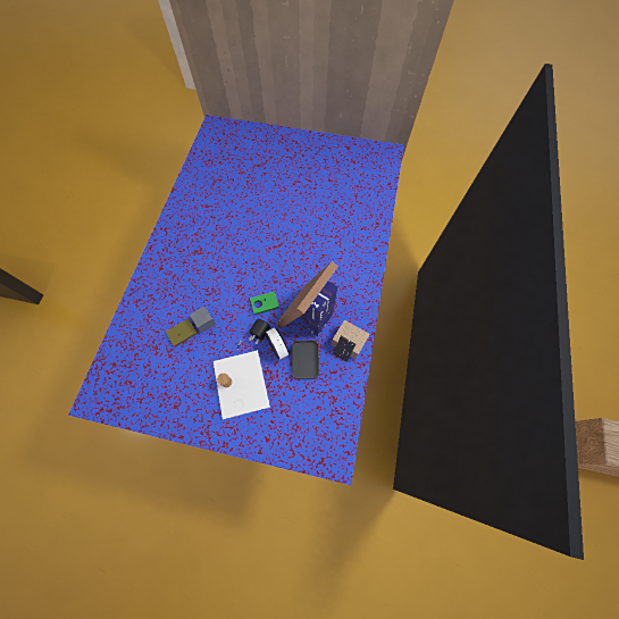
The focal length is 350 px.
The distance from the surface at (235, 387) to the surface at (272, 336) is 17 centimetres.
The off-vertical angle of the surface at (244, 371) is 90 degrees.
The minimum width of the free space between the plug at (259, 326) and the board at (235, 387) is 2 centimetres.
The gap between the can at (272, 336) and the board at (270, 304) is 8 centimetres.
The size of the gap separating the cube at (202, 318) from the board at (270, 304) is 12 centimetres.
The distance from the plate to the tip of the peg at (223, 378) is 5 centimetres.
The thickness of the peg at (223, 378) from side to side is 3 centimetres.
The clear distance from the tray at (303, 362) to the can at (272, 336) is 1 centimetre.
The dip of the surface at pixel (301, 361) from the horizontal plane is 0 degrees.
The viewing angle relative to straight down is 23 degrees.
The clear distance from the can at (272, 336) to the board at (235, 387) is 4 centimetres.
